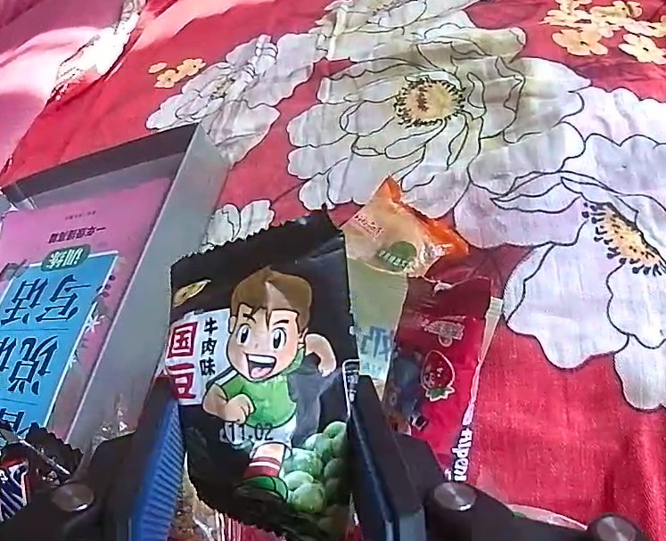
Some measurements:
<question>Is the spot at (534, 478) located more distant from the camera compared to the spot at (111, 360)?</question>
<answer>No.</answer>
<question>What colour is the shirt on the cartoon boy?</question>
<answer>The cartoon boy's shirt is green.</answer>
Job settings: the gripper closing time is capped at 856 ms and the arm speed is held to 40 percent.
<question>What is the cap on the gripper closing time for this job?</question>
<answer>The gripper closing time is capped at 856 ms.</answer>
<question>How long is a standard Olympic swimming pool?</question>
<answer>A standard Olympic swimming pool is 50 metres long.</answer>
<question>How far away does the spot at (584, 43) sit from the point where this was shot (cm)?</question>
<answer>26.3 cm.</answer>
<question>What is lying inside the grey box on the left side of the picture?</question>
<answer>A pink and blue book</answer>
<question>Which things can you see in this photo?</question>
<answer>There are several snack packets, a grey box with a book in it, a floral cloth and the jaws of a gripper.</answer>
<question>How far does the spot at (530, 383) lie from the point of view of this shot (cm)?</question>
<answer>17.4 cm.</answer>
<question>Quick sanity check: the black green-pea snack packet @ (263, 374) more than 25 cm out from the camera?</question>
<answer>No.</answer>
